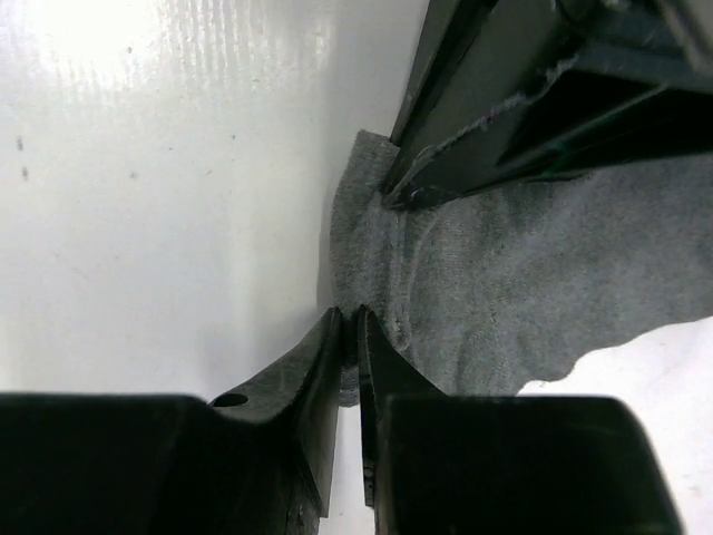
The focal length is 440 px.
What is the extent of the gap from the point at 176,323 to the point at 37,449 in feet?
0.39

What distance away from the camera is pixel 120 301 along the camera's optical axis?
0.14 meters

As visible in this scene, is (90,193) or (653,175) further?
(653,175)

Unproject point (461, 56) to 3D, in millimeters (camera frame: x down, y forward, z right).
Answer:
(-45, 93, 21)

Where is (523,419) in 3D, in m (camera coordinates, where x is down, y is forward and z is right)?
(0.012, 0.033, 0.012)

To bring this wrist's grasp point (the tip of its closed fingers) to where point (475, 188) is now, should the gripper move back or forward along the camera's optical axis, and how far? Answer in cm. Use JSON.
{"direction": "back", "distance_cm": 2.1}

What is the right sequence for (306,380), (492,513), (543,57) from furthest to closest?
(306,380), (543,57), (492,513)

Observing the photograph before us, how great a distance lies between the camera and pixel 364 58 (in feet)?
0.46

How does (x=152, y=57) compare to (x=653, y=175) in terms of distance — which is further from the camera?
(x=653, y=175)

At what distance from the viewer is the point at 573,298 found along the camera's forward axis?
7.01 inches

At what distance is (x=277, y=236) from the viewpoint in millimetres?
146

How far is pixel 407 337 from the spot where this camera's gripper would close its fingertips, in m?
0.02

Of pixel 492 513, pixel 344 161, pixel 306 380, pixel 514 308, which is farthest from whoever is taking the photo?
pixel 514 308

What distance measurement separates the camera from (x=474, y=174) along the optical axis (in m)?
0.12

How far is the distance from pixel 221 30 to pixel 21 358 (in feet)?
0.38

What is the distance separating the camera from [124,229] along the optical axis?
131 mm

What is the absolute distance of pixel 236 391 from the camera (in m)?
0.08

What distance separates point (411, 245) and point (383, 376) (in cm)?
6.9

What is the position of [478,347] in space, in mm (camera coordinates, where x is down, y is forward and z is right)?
(32, 172, 44)

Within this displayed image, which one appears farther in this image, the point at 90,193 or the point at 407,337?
the point at 407,337

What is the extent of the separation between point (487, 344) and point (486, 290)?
0.02 m

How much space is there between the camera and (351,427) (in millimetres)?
175

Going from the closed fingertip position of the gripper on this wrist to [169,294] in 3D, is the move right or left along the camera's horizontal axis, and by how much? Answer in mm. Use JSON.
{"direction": "left", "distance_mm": 58}

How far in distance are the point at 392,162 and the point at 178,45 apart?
70 mm

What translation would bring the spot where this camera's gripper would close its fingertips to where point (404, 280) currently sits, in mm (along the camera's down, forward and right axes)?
(-13, 3, 19)

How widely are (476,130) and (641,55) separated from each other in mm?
30

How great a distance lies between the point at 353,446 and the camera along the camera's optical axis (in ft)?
0.58
